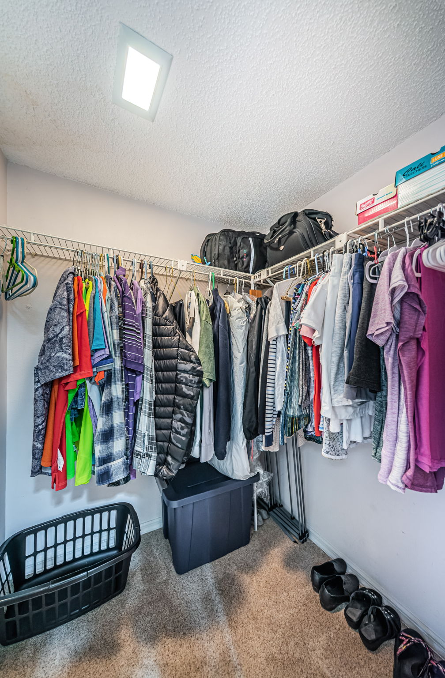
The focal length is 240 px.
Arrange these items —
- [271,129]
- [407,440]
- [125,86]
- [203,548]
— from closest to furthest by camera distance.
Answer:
[407,440]
[125,86]
[271,129]
[203,548]

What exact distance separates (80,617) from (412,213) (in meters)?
2.51

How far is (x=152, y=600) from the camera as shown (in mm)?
1323

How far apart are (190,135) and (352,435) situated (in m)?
1.68

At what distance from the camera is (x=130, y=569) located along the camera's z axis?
152 cm

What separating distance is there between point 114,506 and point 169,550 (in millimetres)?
488

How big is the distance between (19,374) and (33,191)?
1127 millimetres

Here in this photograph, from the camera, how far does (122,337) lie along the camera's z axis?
1.27m

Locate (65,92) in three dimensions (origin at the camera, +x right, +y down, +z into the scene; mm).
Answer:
(-686, -1082, 1070)

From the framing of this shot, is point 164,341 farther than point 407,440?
Yes

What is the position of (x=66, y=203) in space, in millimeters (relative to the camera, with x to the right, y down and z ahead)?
(-1018, -888, 1598)

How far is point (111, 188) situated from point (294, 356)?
1680 mm

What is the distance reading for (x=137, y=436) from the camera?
4.10ft

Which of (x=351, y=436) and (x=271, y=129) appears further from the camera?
(x=271, y=129)

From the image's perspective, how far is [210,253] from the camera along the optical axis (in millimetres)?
1871

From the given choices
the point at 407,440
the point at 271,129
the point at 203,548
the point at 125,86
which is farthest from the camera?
the point at 203,548

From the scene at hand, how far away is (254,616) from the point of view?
1244 millimetres

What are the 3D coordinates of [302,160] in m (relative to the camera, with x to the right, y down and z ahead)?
(0.48, -1.07, 1.46)

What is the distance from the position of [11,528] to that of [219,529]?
4.05 feet

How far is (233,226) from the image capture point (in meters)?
2.21

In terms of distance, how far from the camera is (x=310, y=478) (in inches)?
70.1

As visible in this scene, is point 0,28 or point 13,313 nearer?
point 0,28

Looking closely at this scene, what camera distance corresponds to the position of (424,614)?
116 centimetres
